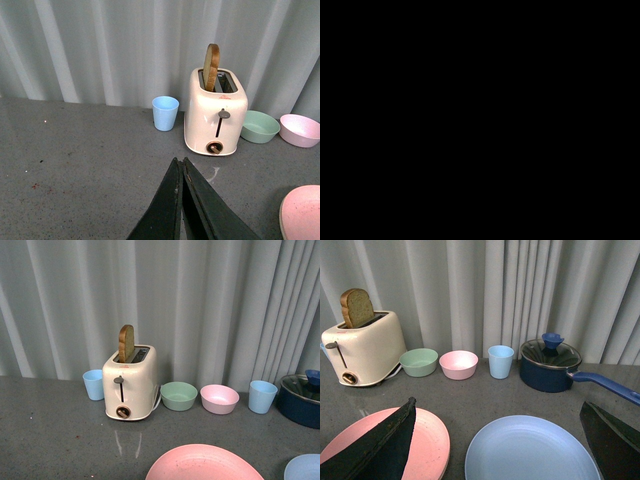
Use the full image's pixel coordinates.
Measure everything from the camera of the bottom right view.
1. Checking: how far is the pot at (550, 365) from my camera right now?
50.6 cm
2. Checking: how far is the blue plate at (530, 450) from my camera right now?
38.3 cm
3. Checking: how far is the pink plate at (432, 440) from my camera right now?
38.8 cm
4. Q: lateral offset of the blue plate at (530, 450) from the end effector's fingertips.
8.8 cm right
